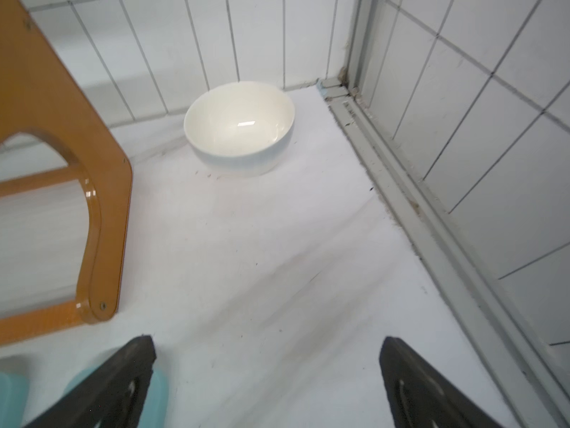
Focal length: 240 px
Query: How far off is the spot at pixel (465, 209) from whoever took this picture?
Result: approximately 283 millimetres
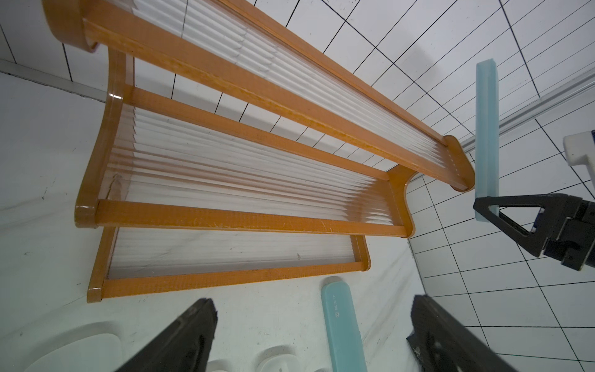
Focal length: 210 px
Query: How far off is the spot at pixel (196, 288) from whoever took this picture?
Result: approximately 300 millimetres
